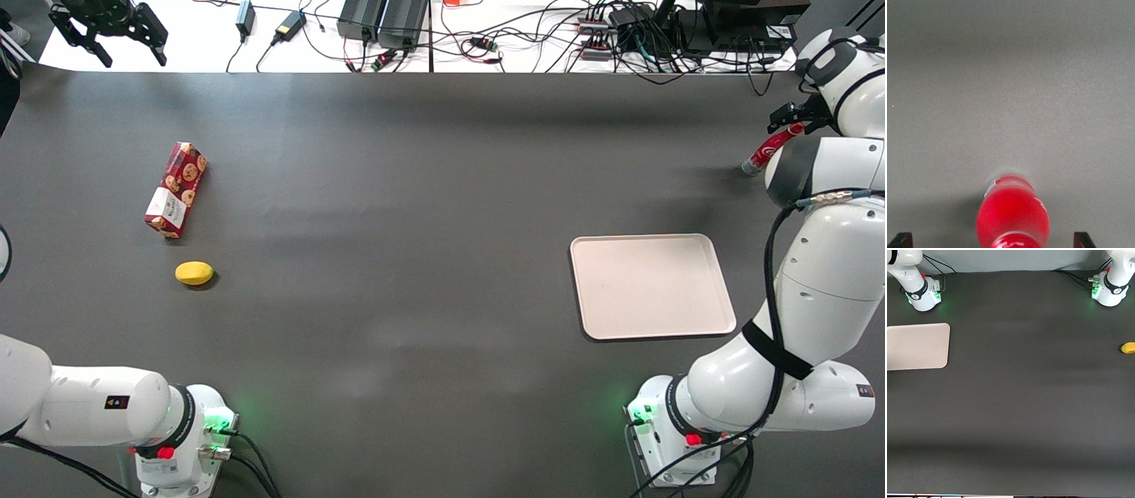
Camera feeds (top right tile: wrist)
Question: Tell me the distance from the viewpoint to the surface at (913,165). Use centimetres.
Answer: Roughly 28.7 centimetres.

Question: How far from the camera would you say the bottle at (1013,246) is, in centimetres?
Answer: It's roughly 10.9 centimetres from the lens.

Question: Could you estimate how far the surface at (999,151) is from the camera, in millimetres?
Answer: Depth: 293 millimetres.

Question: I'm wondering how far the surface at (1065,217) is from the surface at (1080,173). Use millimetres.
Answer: Roughly 49 millimetres in a straight line.

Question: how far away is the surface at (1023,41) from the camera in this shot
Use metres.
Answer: Looks like 0.303 metres.

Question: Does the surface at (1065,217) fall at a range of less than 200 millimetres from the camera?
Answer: No

